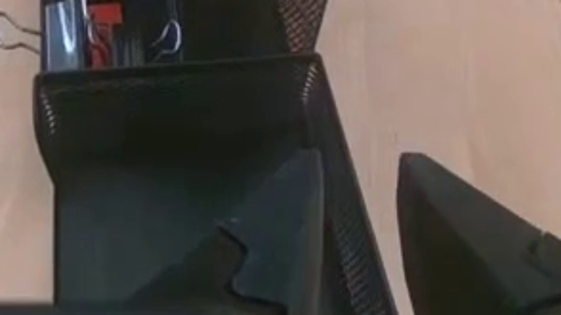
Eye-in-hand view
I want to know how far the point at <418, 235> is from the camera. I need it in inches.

Around 3.5 in.

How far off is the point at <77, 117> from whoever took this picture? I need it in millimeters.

Around 237 mm.

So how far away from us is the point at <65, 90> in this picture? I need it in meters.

Around 0.225 m.

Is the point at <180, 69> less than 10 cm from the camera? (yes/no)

No.

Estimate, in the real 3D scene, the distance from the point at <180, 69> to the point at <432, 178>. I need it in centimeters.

Around 15.3 cm.

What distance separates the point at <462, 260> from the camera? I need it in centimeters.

Around 7.3 cm.

